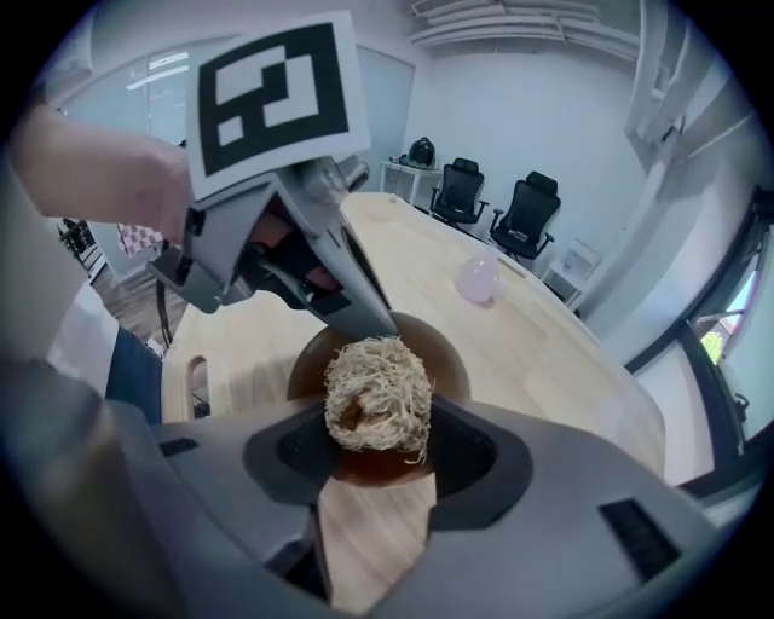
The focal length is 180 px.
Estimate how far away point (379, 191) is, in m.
2.693
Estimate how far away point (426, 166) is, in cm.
190.9
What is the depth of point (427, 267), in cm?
36.9
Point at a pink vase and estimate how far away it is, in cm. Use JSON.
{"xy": [477, 281], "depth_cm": 29.7}
